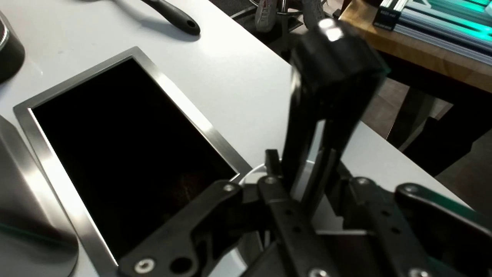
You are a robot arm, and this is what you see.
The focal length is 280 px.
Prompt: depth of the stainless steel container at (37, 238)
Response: about 234 mm

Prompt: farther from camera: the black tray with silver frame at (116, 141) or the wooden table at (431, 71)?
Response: the wooden table

